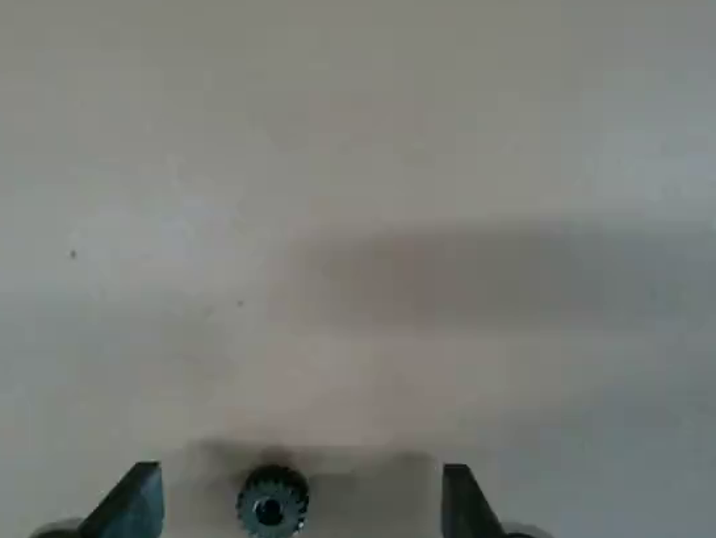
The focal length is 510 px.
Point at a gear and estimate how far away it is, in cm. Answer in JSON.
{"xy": [272, 501], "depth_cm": 15.8}
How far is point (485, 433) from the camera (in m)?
0.160
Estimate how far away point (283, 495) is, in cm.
15.5
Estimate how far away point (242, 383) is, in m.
0.165
